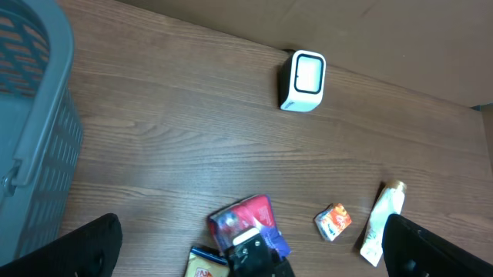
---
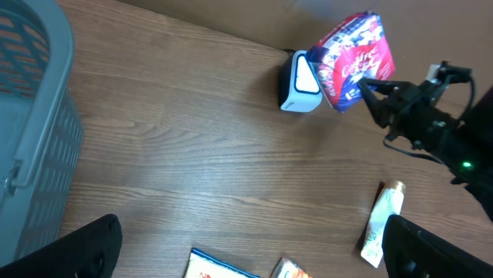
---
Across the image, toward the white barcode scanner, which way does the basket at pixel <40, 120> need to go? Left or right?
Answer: Right
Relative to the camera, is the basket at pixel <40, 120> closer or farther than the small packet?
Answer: Closer
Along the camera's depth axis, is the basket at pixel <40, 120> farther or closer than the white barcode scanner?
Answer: Closer
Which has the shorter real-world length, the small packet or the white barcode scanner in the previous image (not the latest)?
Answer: The small packet
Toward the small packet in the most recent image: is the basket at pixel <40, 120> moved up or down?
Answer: Up
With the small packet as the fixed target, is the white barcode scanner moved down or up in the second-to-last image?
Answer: Down
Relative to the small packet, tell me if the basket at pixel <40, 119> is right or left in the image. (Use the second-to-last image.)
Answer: Left
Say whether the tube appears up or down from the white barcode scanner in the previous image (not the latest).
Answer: Down
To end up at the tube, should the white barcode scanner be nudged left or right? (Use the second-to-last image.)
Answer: Right
